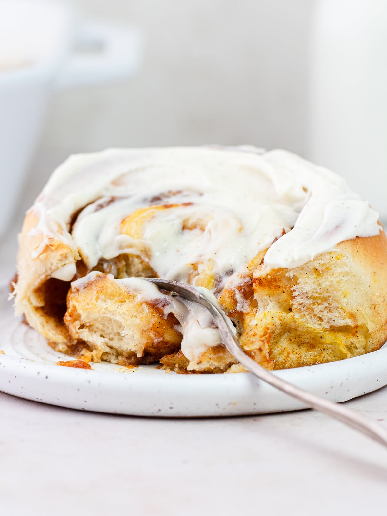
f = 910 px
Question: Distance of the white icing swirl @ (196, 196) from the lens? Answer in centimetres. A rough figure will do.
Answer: Looks like 25 centimetres.

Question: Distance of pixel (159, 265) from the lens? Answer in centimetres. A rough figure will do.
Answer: Looks like 24 centimetres.

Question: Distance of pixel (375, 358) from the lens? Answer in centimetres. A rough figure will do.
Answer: Looks like 22 centimetres.

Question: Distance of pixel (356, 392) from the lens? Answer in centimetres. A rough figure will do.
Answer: Looks like 21 centimetres.

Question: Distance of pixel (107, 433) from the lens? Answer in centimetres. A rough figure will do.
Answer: Looks like 20 centimetres.

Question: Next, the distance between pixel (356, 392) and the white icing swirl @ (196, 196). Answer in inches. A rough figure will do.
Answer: approx 3 inches

